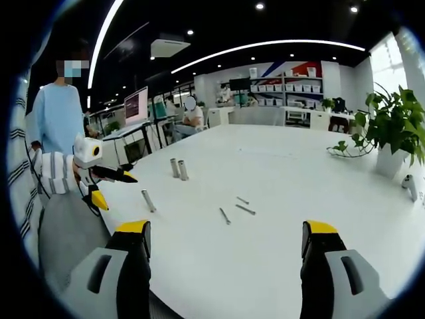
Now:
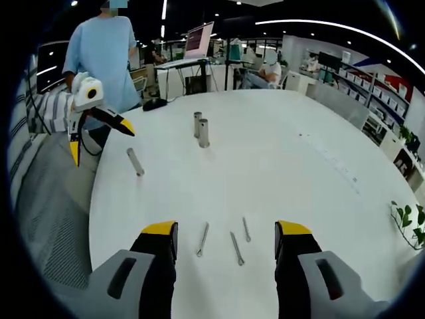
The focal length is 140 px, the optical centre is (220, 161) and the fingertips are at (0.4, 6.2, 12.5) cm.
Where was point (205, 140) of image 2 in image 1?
[185, 175]
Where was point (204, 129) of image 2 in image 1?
[183, 167]
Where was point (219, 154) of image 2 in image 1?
[201, 180]
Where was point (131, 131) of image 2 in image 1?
[134, 179]
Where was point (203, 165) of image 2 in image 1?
[195, 190]
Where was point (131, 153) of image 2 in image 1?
[146, 194]
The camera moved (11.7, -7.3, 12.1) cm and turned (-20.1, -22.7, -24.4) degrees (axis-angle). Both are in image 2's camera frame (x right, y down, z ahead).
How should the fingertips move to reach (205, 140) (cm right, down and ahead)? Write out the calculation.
Match in image 1: (185, 175)
Lens distortion: small
Corrected for the turn = (185, 175) rotated by (20.1, 22.7, 24.4) degrees = (248, 122)
Disparity in x = 248 - 205 = 43 px
Pixels from centre = 248 - 220 = 28 px
Depth = (focal length * move right - pixels from centre * move ahead) / disparity = (140 * 11.7 - 28 * 12.1) / 43 = (1638 - 338.8) / 43 = 1299.2 / 43 = 30.2 cm
Right of the camera = (x - centre x) * depth / focal length = (205 - 220) * 30.2 / 140 = -3.2 cm
Down from the camera = (y - centre y) * depth / focal length = (140 - 161) * 30.2 / 140 = -4.5 cm
Offset = (right, down, depth) - fingertips = (-3.2, -4.5, 30.2) - (0.4, 6.2, 12.5) = (-3.6, -10.7, 17.7) cm
Between the fingers? no
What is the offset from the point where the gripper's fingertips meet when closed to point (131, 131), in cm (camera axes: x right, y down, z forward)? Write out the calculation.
Match in image 1: (134, 179)
Lens distortion: noticeable, but triangulation still works here
Corrected for the turn = (134, 179) rotated by (20.1, 22.7, 24.4) degrees = (205, 108)
Disparity in x = 205 - 131 = 74 px
Pixels from centre = 205 - 220 = -15 px
Depth = (focal length * move right - pixels from centre * move ahead) / disparity = (140 * 11.7 - (-15) * 12.1) / 74 = (1638 - (-181.5)) / 74 = 1819.5 / 74 = 24.6 cm
Right of the camera: about -18.7 cm
Down from the camera: about -6.1 cm
Offset = (right, down, depth) - fingertips = (-18.7, -6.1, 24.6) - (0.4, 6.2, 12.5) = (-19.1, -12.3, 12.1) cm
Between the fingers? no
